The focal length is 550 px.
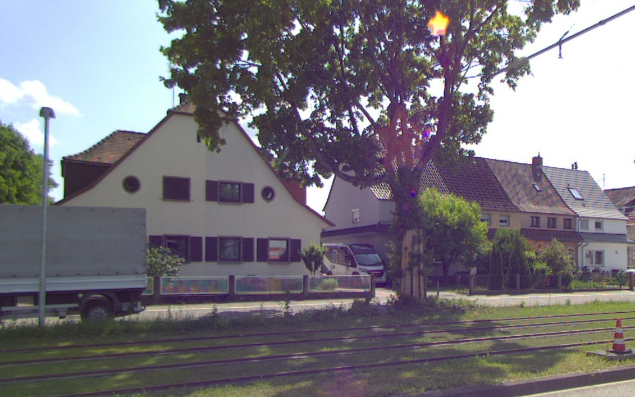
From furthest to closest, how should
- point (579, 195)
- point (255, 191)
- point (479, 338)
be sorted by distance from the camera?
point (579, 195), point (255, 191), point (479, 338)

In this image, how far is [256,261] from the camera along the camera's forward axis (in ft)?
97.2

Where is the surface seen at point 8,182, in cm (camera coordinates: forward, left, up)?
(4073, 2047, 84)

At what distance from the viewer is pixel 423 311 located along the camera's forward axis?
15.1 meters

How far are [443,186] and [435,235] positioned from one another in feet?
27.4

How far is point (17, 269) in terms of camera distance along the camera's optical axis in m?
13.2

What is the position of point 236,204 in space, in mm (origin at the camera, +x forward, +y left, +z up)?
(29538, 4083, -359)

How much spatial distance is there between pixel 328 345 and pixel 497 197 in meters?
36.4

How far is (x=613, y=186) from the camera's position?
190 feet

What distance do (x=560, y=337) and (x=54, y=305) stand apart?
11.3 m

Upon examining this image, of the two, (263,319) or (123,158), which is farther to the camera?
(123,158)

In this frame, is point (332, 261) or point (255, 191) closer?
point (255, 191)

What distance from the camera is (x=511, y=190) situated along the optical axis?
44.4 metres

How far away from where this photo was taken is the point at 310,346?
9872 millimetres

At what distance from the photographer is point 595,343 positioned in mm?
9199

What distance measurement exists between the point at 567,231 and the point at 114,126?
34.5 meters

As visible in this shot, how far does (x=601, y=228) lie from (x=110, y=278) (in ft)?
144

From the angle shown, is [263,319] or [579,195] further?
[579,195]

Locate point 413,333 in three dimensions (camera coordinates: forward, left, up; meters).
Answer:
(11.48, -2.04, -2.75)

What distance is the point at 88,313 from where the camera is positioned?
480 inches

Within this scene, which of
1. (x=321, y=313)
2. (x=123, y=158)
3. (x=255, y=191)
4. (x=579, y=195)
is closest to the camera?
(x=321, y=313)

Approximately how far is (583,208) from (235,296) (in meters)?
35.1

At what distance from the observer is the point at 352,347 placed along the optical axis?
9489 millimetres
